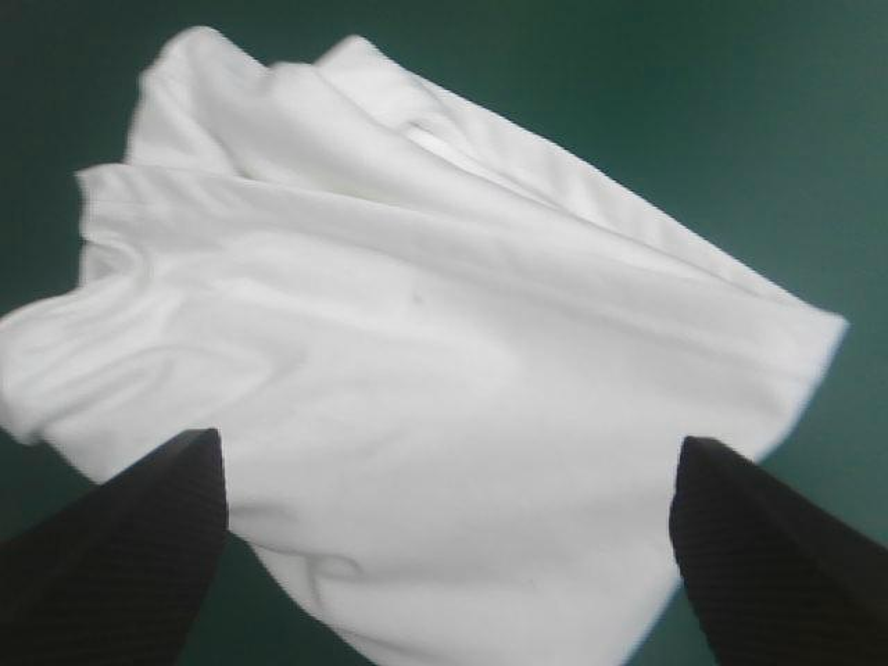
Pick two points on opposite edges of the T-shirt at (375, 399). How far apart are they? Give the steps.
Actual size ≈ 20.3 cm
Edge pixels: (270, 573), (536, 136)
Size in pixels = √((536 - 270)² + (573 - 136)²) = 512 px
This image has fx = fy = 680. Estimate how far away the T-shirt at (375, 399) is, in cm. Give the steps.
Depth = focal length × actual size / size in pixels = 680 × 20.3 / 512 = 27.0 cm
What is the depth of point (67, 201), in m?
0.343
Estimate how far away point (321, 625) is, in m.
0.268
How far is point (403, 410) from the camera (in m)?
0.264
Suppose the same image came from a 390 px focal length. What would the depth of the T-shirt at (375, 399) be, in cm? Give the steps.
Depth = focal length × actual size / size in pixels = 390 × 20.3 / 512 = 15.5 cm
